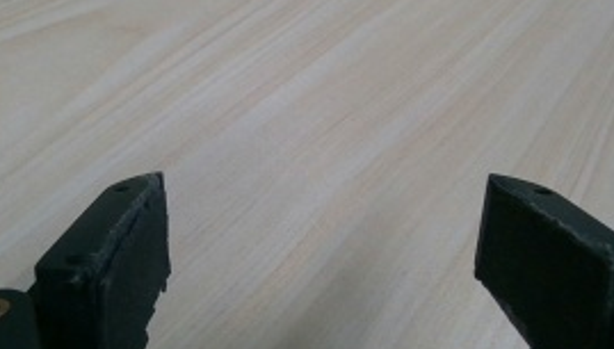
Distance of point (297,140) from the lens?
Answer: 170 millimetres
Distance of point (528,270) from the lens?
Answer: 89 millimetres
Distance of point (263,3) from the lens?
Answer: 204 millimetres
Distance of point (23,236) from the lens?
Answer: 129 millimetres
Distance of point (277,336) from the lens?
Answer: 132 millimetres
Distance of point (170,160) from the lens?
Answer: 153 millimetres
